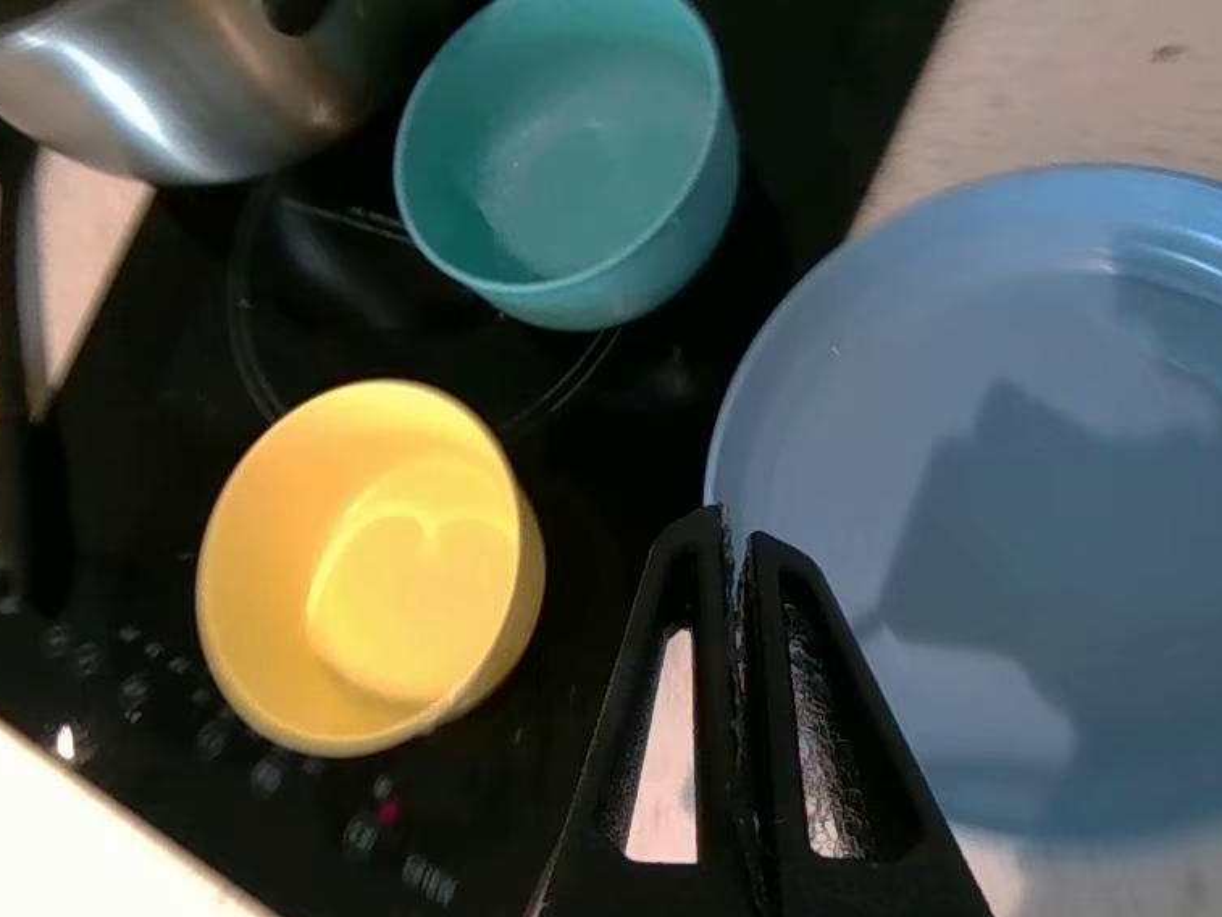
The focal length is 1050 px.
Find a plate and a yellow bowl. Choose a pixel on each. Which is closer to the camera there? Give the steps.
Plate: at (1090, 501), depth ≈ 30.7 cm
Yellow bowl: at (372, 567), depth ≈ 37.7 cm
Comparison: 30.7 < 37.7
Answer: plate
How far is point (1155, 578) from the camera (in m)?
0.297
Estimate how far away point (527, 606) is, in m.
0.330
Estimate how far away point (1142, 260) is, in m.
0.310
